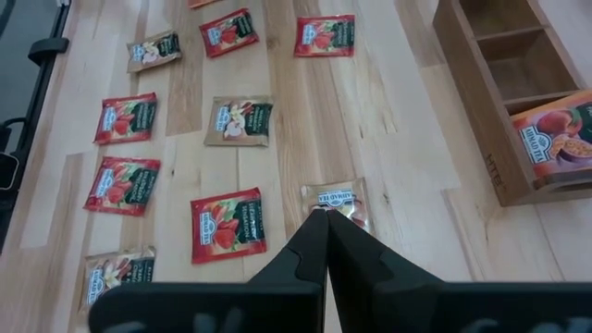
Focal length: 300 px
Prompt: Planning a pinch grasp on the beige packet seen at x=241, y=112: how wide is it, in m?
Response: 0.071 meters.

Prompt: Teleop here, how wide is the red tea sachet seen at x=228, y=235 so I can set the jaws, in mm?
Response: 71 millimeters.

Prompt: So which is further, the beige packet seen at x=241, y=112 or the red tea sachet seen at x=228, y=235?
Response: The beige packet.

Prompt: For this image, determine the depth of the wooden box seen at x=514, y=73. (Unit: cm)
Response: 31.8 centimeters.

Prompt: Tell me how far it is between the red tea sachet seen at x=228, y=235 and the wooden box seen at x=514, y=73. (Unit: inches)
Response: 13.5 inches.

